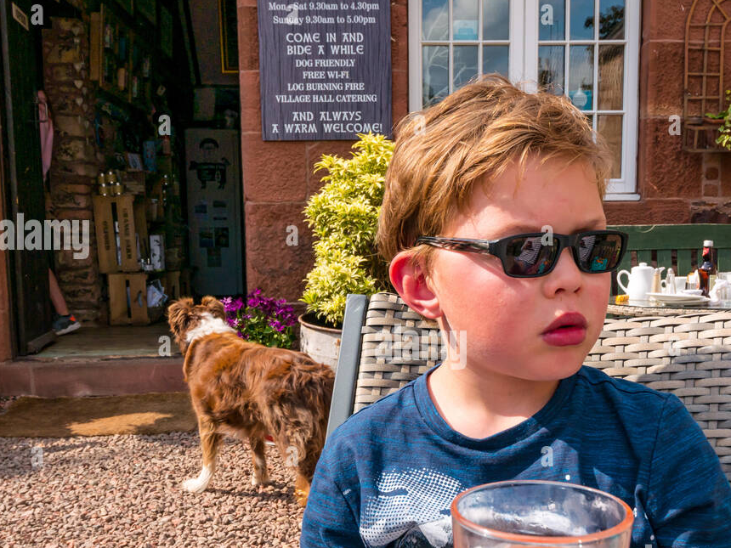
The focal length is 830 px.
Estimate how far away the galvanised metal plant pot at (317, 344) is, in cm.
463.7
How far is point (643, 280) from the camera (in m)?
3.414
